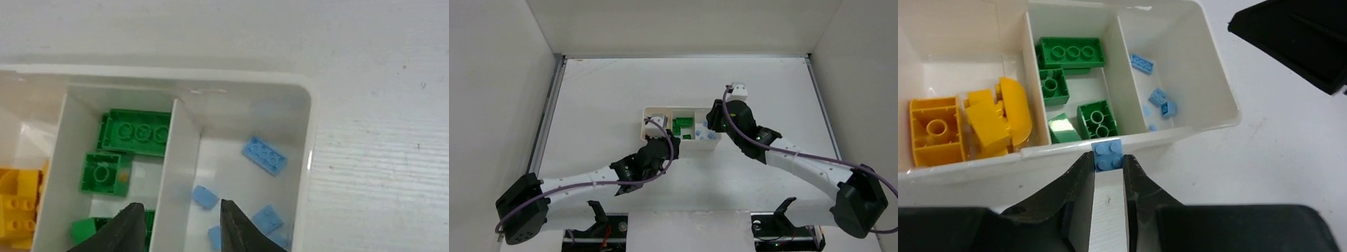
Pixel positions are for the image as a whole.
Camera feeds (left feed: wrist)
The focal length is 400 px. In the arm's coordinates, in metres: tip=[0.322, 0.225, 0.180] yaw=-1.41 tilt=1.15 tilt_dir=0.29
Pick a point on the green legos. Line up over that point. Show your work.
Green legos: at (134, 132)
Going straight down, the gripper lands at: (251, 236)
Error right in the image ≈ -0.082 m
Error up in the image ≈ 0.080 m
Image right, in the arm's axes = (cos(yaw), sin(yaw)) = (cos(-1.41), sin(-1.41)) = (0.160, -0.987)
Image up, in the arm's axes = (-sin(yaw), cos(yaw)) = (0.987, 0.160)
Move = error right × image right + error up × image up = -0.082 × (0.160, -0.987) + 0.080 × (0.987, 0.160) = (0.066, 0.094) m
Target = tip + move = (0.322, 0.225) + (0.066, 0.094) = (0.388, 0.319) m
Length of the move = √(0.066² + 0.094²) = 0.115 m
Already lined up (within 0.02 m)? 0.115 ≥ 0.02, so no
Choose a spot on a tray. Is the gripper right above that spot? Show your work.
Tray: at (113, 74)
Going straight down, the gripper lands at: (251, 236)
Error right in the image ≈ -0.065 m
Error up in the image ≈ 0.095 m
Image right, in the arm's axes = (cos(yaw), sin(yaw)) = (cos(-1.41), sin(-1.41)) = (0.160, -0.987)
Image up, in the arm's axes = (-sin(yaw), cos(yaw)) = (0.987, 0.160)
Move = error right × image right + error up × image up = -0.065 × (0.160, -0.987) + 0.095 × (0.987, 0.160) = (0.083, 0.079) m
Target = tip + move = (0.322, 0.225) + (0.083, 0.079) = (0.405, 0.304) m
Length of the move = √(0.083² + 0.079²) = 0.115 m
Lined up (within 0.02 m)? 0.115 ≥ 0.02, so no
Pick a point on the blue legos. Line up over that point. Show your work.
Blue legos: at (264, 155)
Going straight down, the gripper lands at: (251, 236)
Error right in the image ≈ 0.014 m
Error up in the image ≈ 0.059 m
Image right, in the arm's axes = (cos(yaw), sin(yaw)) = (cos(-1.41), sin(-1.41)) = (0.160, -0.987)
Image up, in the arm's axes = (-sin(yaw), cos(yaw)) = (0.987, 0.160)
Move = error right × image right + error up × image up = 0.014 × (0.160, -0.987) + 0.059 × (0.987, 0.160) = (0.060, -0.004) m
Target = tip + move = (0.322, 0.225) + (0.060, -0.004) = (0.382, 0.221) m
Length of the move = √(0.060² + (-0.004)²) = 0.060 m
Already lined up (within 0.02 m)? 0.060 ≥ 0.02, so no
